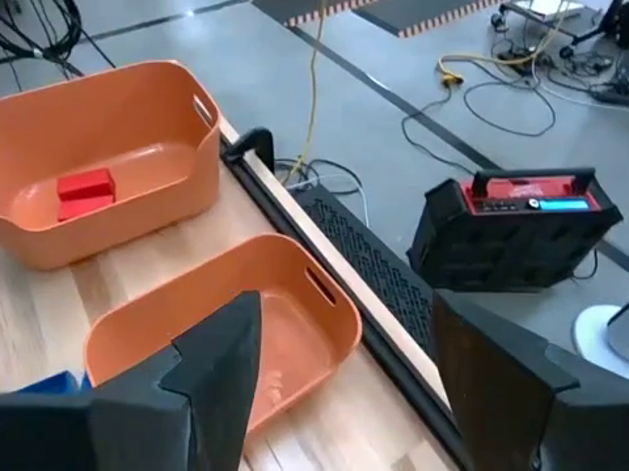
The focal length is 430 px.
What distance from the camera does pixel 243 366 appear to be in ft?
0.290

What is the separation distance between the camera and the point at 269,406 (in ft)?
1.245

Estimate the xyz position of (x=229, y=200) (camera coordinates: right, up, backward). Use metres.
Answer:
(-0.110, 0.045, -0.548)

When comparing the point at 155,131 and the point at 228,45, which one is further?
the point at 228,45

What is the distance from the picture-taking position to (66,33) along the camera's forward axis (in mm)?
1237

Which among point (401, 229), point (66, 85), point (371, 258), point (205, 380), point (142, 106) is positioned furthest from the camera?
point (401, 229)

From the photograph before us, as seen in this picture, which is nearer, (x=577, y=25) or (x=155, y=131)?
(x=155, y=131)

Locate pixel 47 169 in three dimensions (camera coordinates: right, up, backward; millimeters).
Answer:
(-349, 87, -541)

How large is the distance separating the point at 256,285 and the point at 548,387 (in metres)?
0.396

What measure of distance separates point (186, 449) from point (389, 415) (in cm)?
35.7

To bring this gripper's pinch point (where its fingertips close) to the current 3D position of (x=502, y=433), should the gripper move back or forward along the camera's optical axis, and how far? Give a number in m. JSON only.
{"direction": "back", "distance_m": 0.036}

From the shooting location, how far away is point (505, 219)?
46.34 inches

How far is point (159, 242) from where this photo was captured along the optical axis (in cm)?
49.9

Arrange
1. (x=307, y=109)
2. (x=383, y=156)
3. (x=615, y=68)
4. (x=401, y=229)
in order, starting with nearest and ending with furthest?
(x=401, y=229)
(x=383, y=156)
(x=307, y=109)
(x=615, y=68)

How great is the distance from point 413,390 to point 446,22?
2920 mm

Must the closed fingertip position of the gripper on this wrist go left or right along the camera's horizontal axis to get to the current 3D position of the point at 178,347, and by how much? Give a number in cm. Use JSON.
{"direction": "left", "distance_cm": 3.1}

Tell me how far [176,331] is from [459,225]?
953 millimetres

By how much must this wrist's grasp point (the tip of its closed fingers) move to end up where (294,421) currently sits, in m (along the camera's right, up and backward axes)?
(-0.025, -0.147, -0.267)

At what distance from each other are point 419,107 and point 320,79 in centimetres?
55.2

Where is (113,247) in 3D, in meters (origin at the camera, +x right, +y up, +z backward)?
(-0.236, -0.015, -0.491)

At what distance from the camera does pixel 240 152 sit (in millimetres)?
587

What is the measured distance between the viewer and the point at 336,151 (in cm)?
191.2

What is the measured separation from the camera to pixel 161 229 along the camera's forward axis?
1.680 ft

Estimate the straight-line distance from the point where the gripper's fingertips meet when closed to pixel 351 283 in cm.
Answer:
35.0

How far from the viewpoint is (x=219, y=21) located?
2.656 meters

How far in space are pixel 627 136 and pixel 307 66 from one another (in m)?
1.632

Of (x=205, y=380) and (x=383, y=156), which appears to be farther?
(x=383, y=156)
